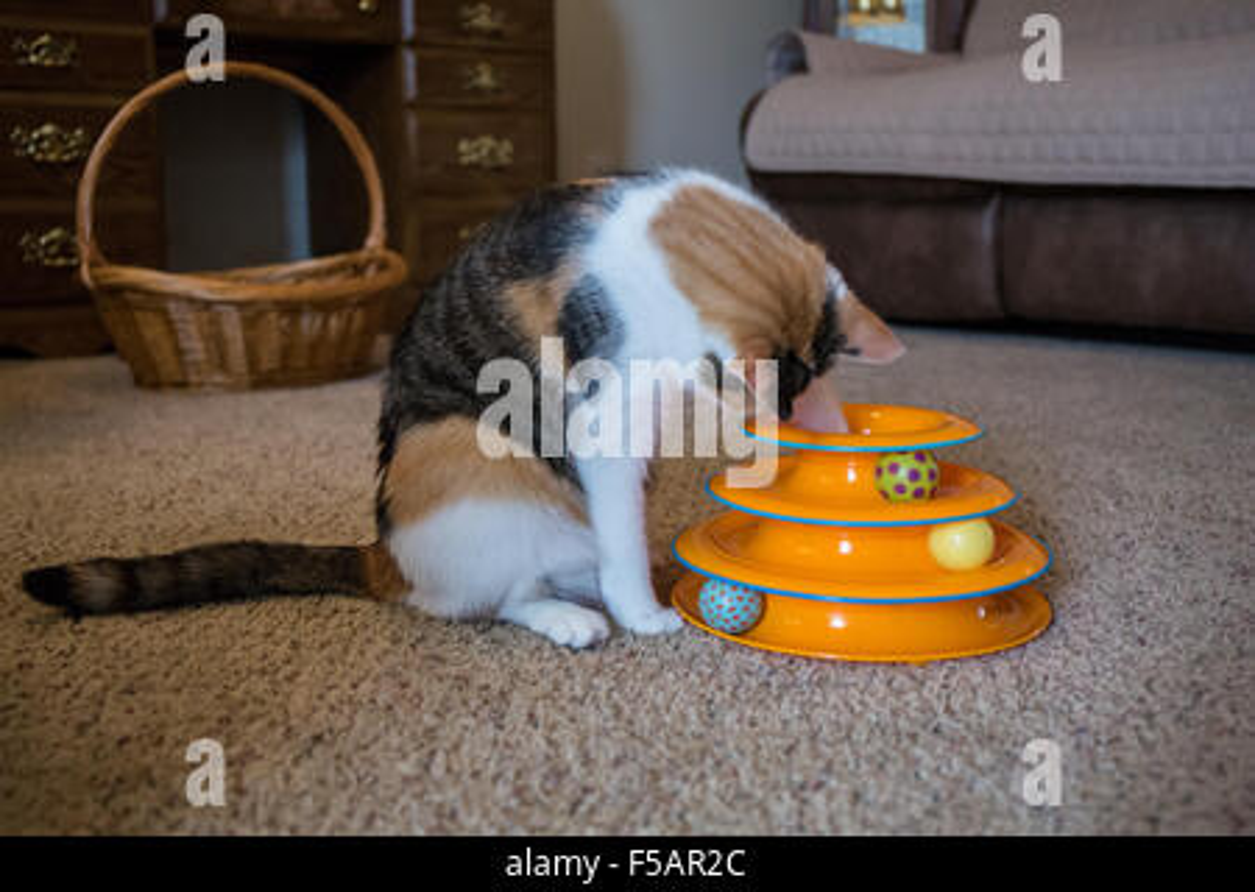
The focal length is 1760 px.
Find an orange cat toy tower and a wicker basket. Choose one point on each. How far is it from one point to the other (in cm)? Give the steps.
Orange cat toy tower: pixel (865, 550), depth ≈ 116.7 cm
Wicker basket: pixel (249, 299), depth ≈ 203.1 cm
Offset in the image plane ≈ 64.2 cm
Depth offset = 203.1 − 116.7 = 86.4 cm
Total distance = √(offset in the image plane² + depth offset²) = √(64.2² + 86.4²) = 107.6 cm
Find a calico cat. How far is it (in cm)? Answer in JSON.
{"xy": [525, 497], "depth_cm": 115.6}
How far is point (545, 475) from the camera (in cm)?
116.5
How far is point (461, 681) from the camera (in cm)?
109.6
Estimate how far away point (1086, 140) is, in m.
2.191
